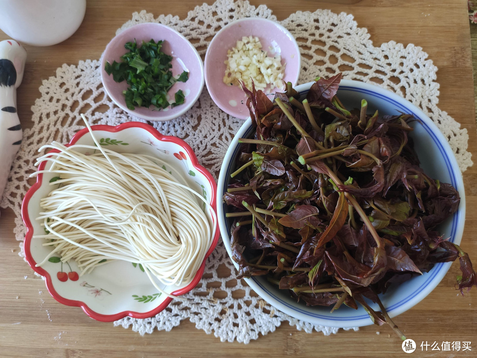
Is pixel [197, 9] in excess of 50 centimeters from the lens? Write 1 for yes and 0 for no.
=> 0
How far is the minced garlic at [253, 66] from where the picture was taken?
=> I'd estimate 41.6 centimeters.
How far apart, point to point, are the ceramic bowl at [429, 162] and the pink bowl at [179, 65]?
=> Looks like 24.7 centimeters.
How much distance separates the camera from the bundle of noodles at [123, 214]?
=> That's 38.6 centimeters.
